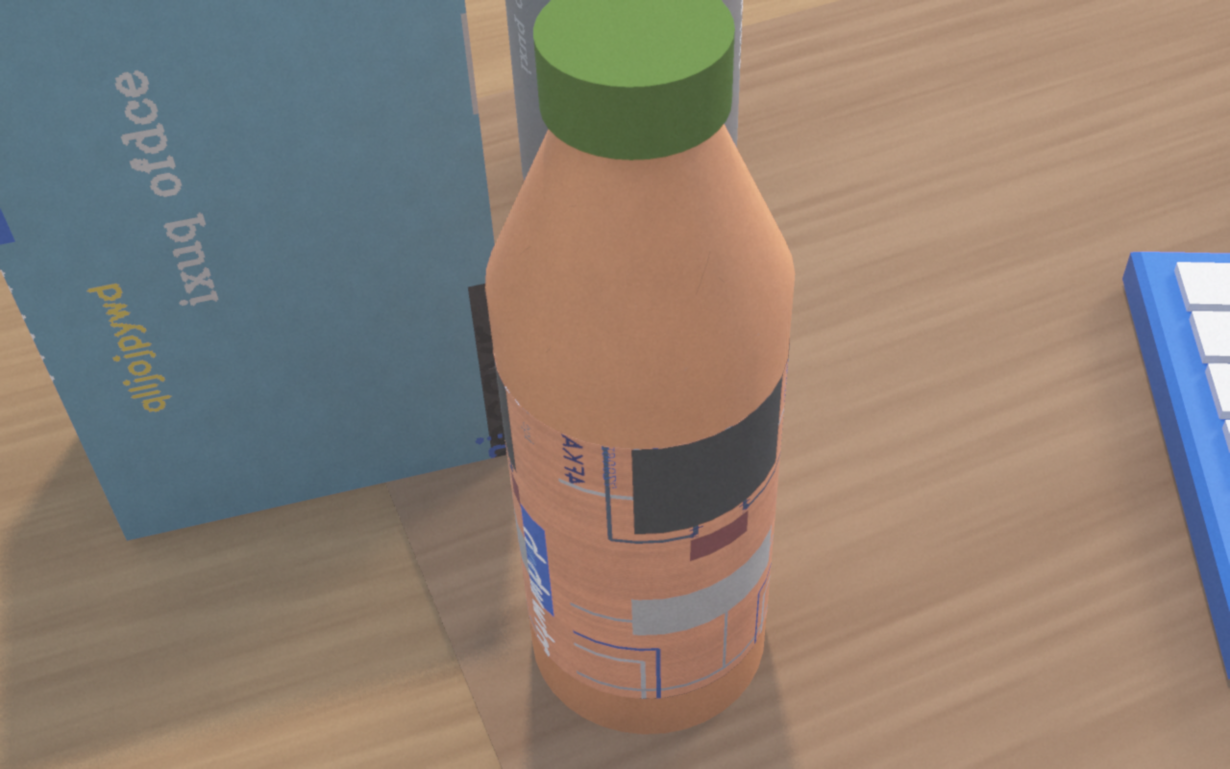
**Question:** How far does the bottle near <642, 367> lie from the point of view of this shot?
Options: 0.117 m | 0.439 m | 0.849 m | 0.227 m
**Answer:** 0.227 m

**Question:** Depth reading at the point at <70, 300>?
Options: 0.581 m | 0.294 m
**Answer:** 0.294 m

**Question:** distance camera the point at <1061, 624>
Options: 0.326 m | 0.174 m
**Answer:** 0.326 m

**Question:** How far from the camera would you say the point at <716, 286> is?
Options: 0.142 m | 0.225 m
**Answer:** 0.225 m

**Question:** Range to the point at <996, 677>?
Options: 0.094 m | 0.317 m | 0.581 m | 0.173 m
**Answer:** 0.317 m

